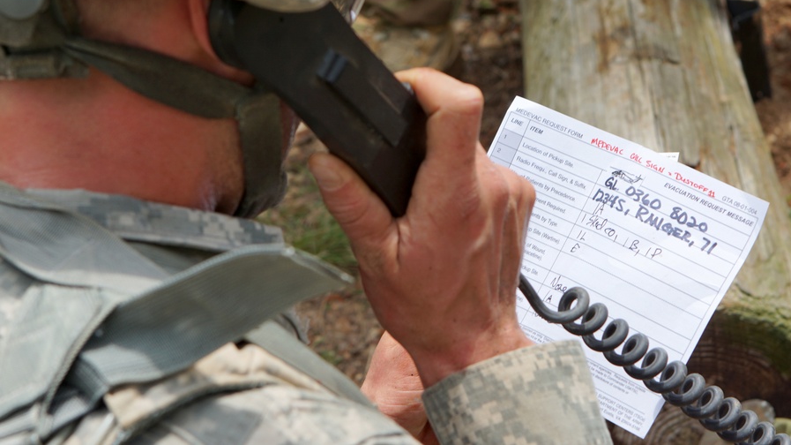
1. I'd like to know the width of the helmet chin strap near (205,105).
For the helmet chin strap near (205,105), the width is 2.3cm.
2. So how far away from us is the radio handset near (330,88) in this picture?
Measured from the camera, the radio handset near (330,88) is 76.3cm away.
